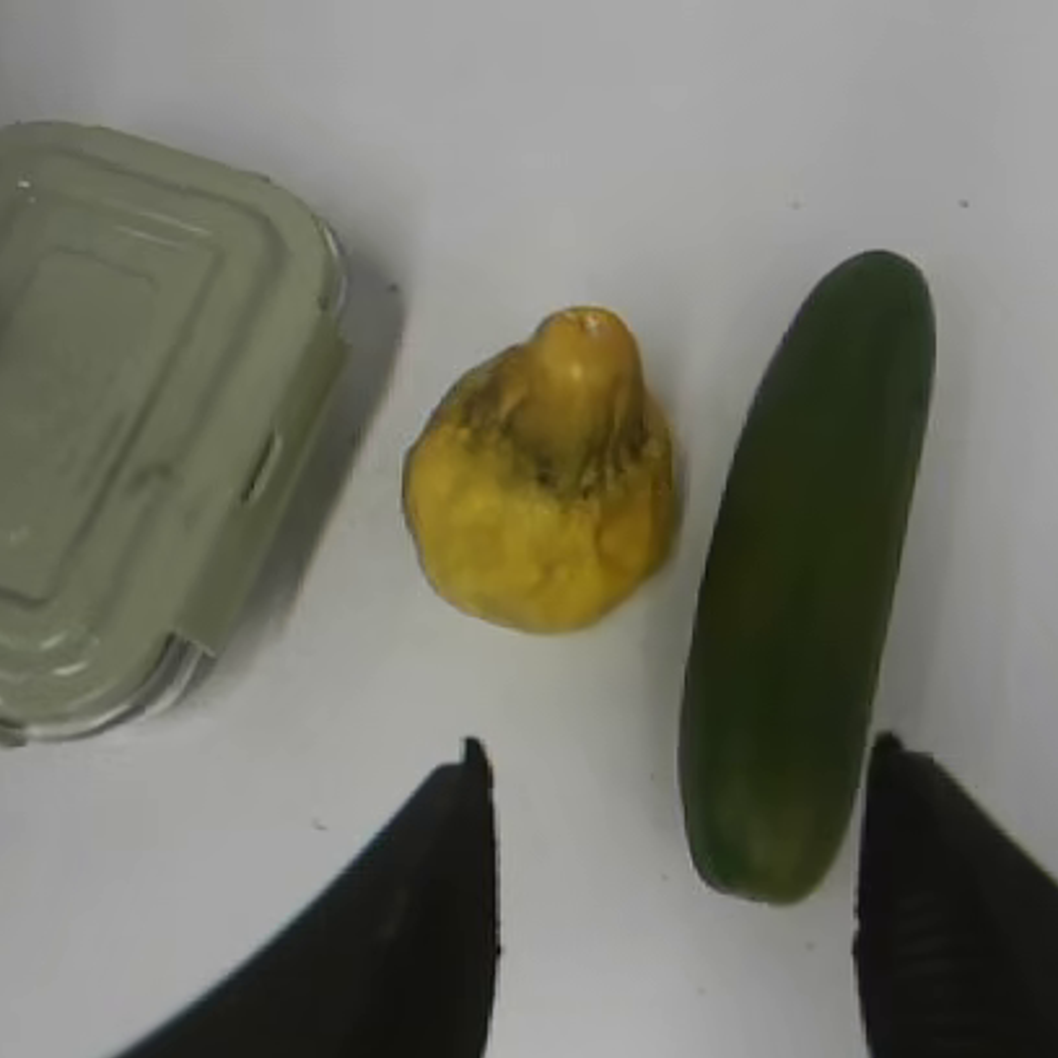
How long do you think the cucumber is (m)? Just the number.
0.174
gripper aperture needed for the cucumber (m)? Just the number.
0.047
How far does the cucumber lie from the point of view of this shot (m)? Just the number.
0.314
